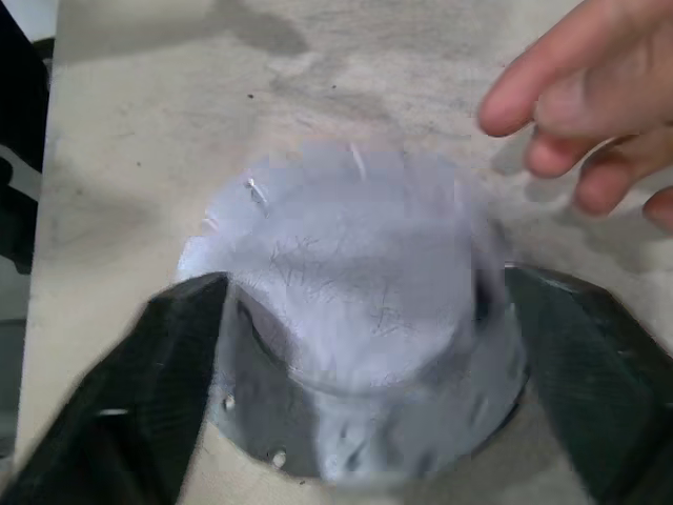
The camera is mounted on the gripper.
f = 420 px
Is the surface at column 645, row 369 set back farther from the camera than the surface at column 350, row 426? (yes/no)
No
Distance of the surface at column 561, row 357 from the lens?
77 mm or so.
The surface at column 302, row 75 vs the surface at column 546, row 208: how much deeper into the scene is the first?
Around 55 mm deeper.
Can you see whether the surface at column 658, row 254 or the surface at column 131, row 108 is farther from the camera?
The surface at column 131, row 108 lies farther out.
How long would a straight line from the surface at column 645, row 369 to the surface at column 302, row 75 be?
Looks like 198 mm.
